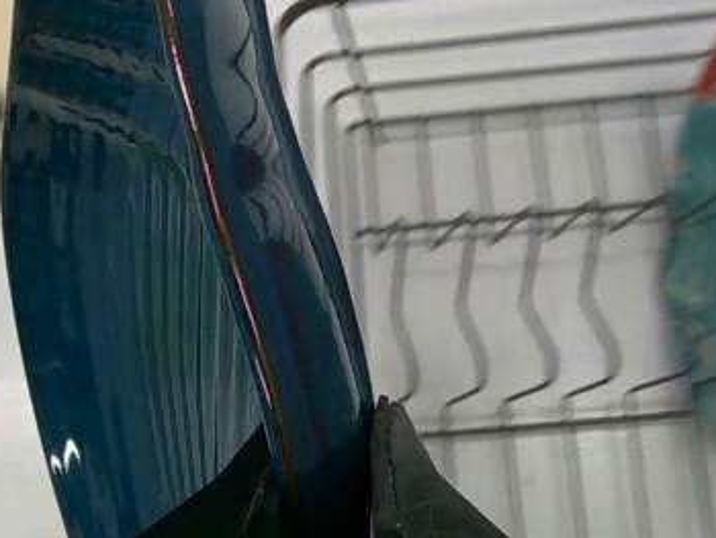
**Question:** How far do you reckon the blue plate at (129, 230) is from point (397, 82)? [mm] Leave out the unit.
**Answer:** 317

**Question:** Looking at this photo, would you say the blue plate at (129, 230) is nearer to the camera than point (99, 473)? Answer yes or no.
**Answer:** yes

**Question:** Say whether point (185, 524) sits closer to the lens than point (680, 301) does. Answer yes or no.
**Answer:** yes

**Question:** does the camera sit more than 610 millimetres from point (694, 174)
Answer yes or no.
**Answer:** no

